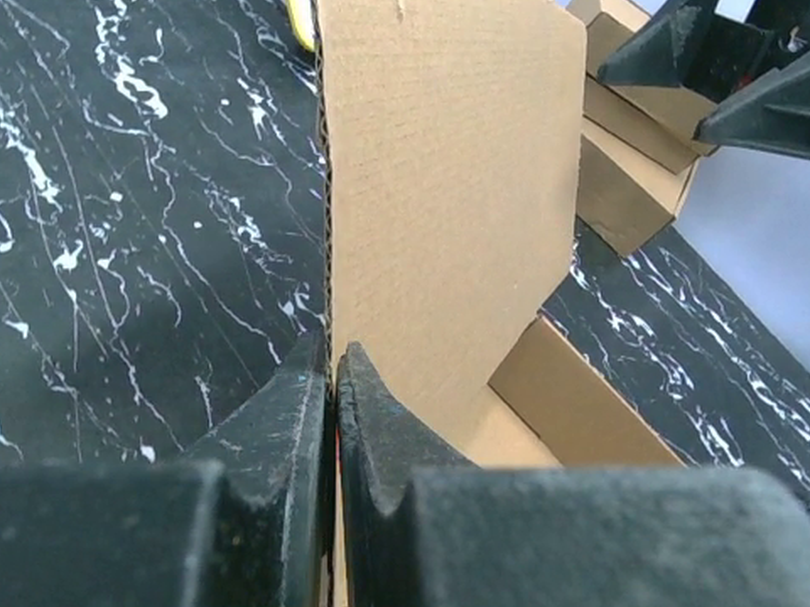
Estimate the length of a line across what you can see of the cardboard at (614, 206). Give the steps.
True size ≈ 9.2 cm
Edge pixels: (602, 238), (637, 152)
Apparent size = √((637 - 602)² + (238 - 152)²) = 93 px
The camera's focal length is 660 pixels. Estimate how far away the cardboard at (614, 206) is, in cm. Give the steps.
Depth = focal length · true size / apparent size = 660 · 9.2 / 93 = 65.3 cm
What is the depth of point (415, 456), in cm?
8.4
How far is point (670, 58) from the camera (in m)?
0.378
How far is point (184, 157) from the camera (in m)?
0.424
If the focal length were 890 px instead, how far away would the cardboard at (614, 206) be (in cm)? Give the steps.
Depth = focal length · true size / apparent size = 890 · 9.2 / 93 = 88.0 cm
